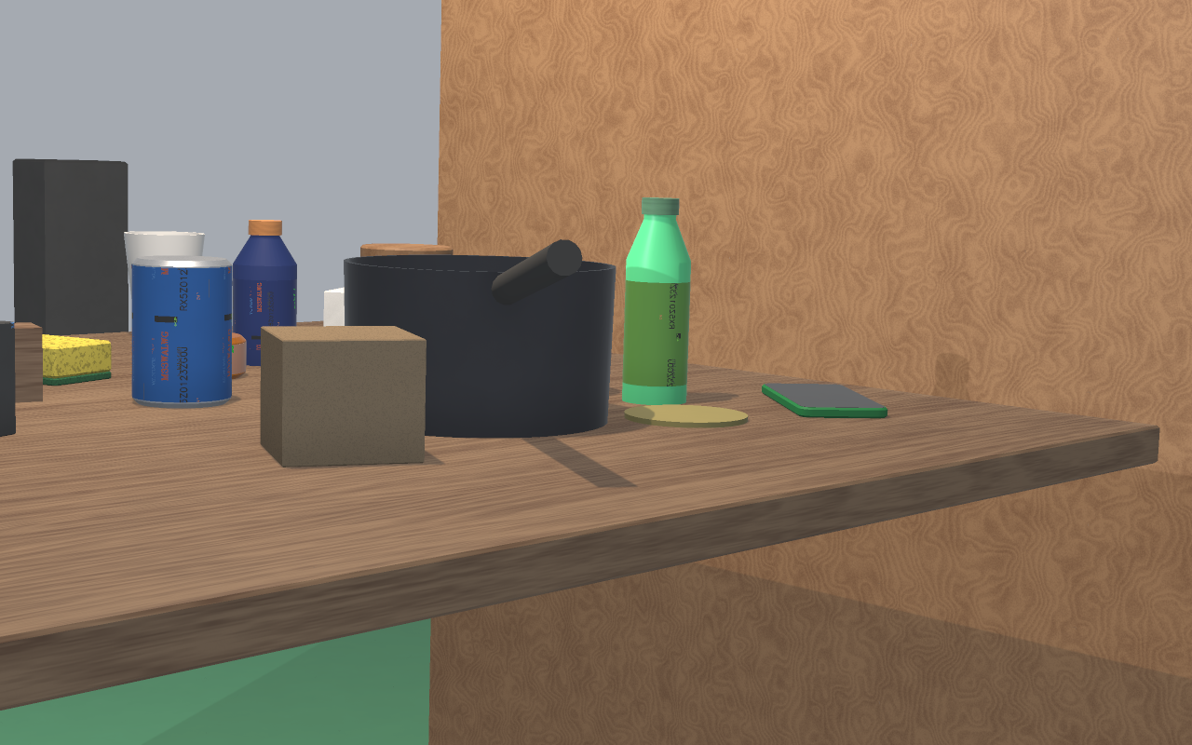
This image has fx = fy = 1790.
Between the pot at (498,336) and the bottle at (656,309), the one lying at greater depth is the bottle.
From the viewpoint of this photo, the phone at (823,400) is 1.42 metres away.
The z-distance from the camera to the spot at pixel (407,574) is 0.85 metres.
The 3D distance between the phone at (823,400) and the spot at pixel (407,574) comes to 0.63 metres.
